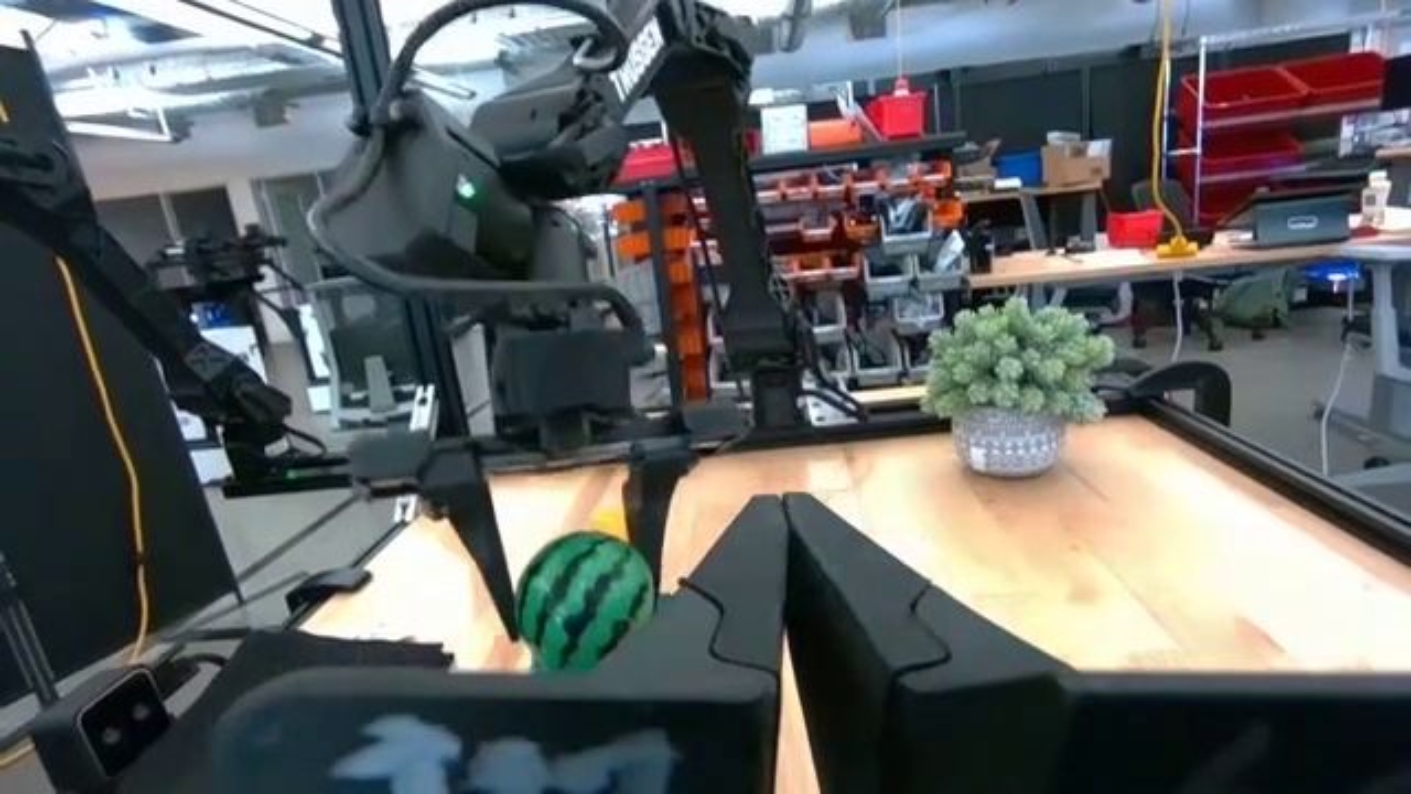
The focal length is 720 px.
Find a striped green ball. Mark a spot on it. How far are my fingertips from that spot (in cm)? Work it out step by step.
Where the fingertips would meet: at (778, 521), depth ~ 10.9 cm
Striped green ball: at (585, 594), depth ~ 29.3 cm
Ahead = object depth - fingertip depth = 29.3 - 10.9 = 18.4 cm
Right of the fingertips ~ -6.1 cm
Down from the fingertips ~ 6.1 cm
Straight-line distance = sqrt(ahead**2 + right**2 + down**2) = sqrt(18.4**2 + (-6.1)**2 + 6.1**2) = 20.3 cm
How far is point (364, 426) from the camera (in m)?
3.027
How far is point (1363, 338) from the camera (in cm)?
291.5
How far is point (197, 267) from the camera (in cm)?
333.9
